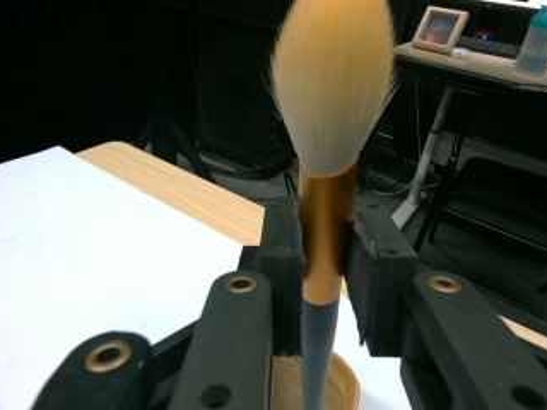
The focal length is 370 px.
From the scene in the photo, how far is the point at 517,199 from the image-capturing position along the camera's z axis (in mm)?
989

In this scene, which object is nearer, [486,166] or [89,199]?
[89,199]

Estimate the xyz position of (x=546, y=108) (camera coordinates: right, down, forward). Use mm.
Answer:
(551, -195, 720)

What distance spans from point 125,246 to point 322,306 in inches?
14.47

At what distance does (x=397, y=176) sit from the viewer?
74.98 inches

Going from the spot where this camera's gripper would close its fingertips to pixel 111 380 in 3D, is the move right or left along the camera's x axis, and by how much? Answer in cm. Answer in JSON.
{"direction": "left", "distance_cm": 3.7}

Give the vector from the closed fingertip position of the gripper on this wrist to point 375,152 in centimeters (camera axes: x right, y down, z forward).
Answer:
(55.4, -29.6, 193.5)

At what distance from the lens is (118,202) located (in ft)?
1.622

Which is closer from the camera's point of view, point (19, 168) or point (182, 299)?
point (182, 299)

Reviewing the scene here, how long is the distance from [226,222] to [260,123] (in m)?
1.227

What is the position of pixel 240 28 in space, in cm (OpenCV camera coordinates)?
(-11.2, -60.2, 126.5)

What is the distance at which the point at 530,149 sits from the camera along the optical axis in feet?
2.679

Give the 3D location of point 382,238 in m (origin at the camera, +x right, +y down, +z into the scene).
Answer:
(0.024, 0.007, 0.080)

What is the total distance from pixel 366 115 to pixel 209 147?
1788 millimetres

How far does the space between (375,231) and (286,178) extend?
172.5 centimetres

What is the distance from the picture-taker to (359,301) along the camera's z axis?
84 mm

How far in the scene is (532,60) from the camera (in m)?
0.891

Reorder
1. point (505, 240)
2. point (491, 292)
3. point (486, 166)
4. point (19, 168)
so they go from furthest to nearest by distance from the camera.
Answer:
1. point (491, 292)
2. point (486, 166)
3. point (505, 240)
4. point (19, 168)

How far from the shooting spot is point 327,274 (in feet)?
0.321

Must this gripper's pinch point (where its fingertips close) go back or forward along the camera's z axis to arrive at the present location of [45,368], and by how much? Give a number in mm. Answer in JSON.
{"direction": "forward", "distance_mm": 191}

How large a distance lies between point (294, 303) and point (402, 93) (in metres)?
1.838

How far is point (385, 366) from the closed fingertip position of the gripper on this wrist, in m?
0.261

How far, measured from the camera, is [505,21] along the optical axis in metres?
1.200

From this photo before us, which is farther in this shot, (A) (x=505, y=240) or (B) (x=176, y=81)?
(B) (x=176, y=81)

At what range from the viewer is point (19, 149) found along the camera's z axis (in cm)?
119.3

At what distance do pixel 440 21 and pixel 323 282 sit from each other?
1.189m

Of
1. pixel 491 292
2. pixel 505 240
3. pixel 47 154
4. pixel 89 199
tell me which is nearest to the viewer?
pixel 89 199
